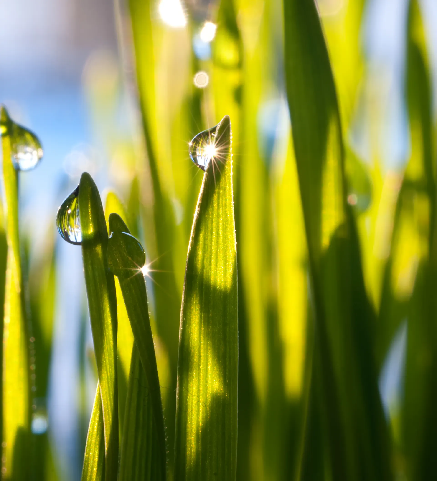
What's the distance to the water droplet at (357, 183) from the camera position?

roughly 2.0 inches

